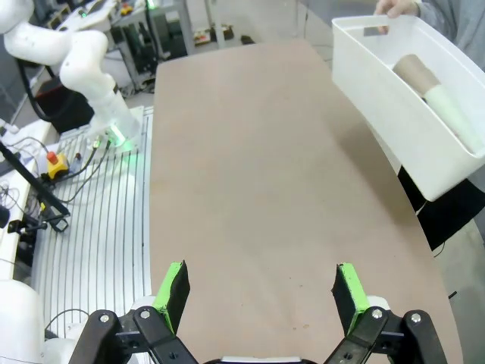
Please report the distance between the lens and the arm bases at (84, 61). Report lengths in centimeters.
63.4 centimeters.
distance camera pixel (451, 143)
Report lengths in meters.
0.293 meters.
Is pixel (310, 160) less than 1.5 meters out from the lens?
Yes.
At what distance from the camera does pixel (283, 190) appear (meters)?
0.614 meters.
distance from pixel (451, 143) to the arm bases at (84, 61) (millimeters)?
872 millimeters.
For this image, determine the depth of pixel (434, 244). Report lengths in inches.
30.0 inches.
